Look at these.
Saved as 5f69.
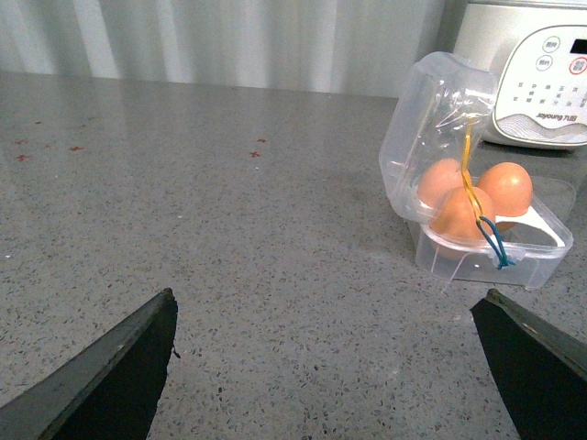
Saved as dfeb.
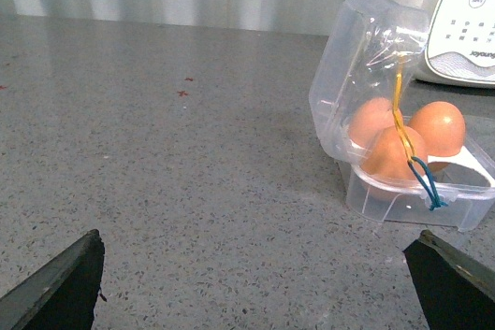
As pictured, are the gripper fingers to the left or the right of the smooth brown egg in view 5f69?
Left
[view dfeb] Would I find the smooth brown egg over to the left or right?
Right
